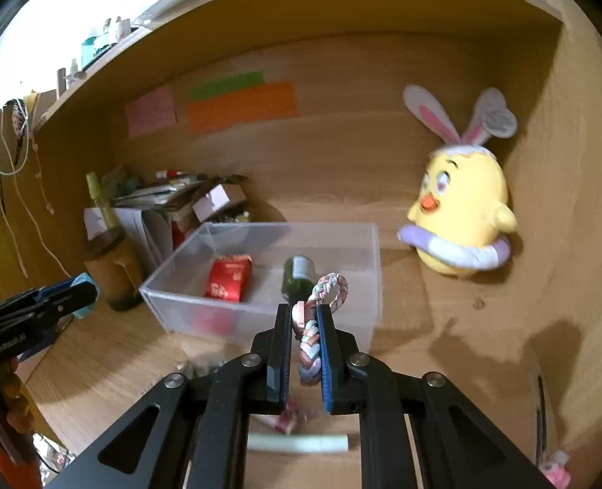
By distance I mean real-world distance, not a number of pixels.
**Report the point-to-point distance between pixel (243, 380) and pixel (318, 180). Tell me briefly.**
Roughly 0.385 metres in a straight line.

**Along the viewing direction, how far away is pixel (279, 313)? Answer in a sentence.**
The depth is 0.107 metres.

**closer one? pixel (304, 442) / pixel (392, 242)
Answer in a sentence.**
Pretty sure it's pixel (304, 442).

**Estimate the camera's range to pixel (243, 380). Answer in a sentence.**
That's 0.064 metres.

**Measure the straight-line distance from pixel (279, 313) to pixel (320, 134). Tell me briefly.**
roughly 0.340 metres

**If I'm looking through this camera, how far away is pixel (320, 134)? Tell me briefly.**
0.372 metres or so.

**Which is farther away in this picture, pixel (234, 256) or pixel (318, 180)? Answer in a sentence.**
My answer is pixel (318, 180).

